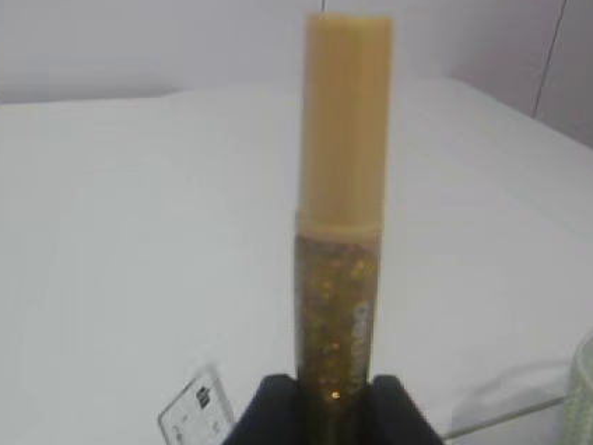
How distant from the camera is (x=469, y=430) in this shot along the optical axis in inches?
15.19

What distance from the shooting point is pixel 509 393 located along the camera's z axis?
0.413m

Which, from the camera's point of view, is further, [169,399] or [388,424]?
[169,399]

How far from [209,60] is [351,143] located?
760 millimetres

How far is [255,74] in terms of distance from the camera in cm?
85.9

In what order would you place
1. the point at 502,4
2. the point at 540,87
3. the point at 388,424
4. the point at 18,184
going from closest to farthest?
the point at 388,424 → the point at 18,184 → the point at 502,4 → the point at 540,87

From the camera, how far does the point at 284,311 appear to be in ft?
1.537

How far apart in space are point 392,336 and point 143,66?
496 millimetres

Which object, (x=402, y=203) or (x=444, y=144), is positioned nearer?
(x=402, y=203)

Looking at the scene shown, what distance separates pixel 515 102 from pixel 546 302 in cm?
58.5

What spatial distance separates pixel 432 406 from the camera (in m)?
0.399

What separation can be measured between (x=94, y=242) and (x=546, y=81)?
2.455 feet

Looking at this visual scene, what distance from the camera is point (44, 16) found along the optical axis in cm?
74.2

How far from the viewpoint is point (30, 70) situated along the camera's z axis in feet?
2.507

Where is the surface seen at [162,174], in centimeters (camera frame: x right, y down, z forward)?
(-12.2, -4.4, 63.6)

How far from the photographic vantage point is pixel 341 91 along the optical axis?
9.8cm

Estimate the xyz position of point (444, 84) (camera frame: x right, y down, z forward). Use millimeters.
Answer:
(202, -189, 943)

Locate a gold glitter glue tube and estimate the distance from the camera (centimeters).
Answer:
(341, 293), 10.5 centimeters
